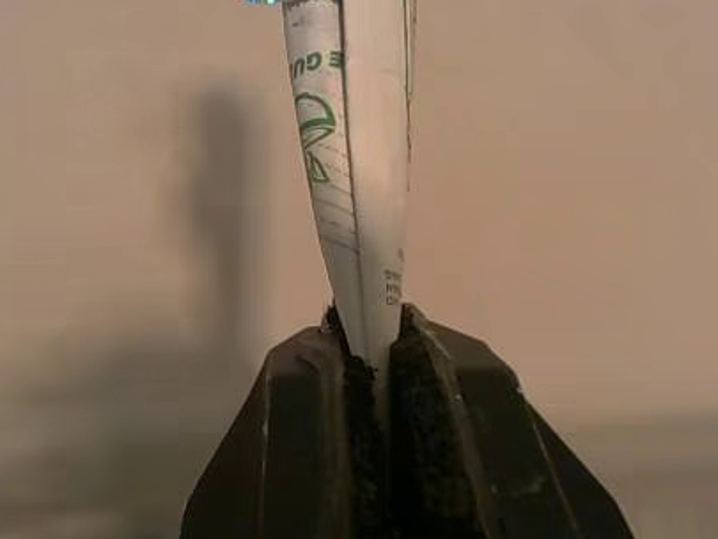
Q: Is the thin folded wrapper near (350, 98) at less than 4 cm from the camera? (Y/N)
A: N
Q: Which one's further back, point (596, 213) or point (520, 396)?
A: Comparing how far point (596, 213) and point (520, 396) are from the camera, the farther is point (596, 213).
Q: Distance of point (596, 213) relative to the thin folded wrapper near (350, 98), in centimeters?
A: The distance from the thin folded wrapper near (350, 98) to point (596, 213) is 21.0 cm.
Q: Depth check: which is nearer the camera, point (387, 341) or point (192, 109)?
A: Between point (387, 341) and point (192, 109), the one closer to the camera is point (387, 341).
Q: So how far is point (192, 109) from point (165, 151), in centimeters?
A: Taking depth into account, point (192, 109) and point (165, 151) are 1.9 cm apart.
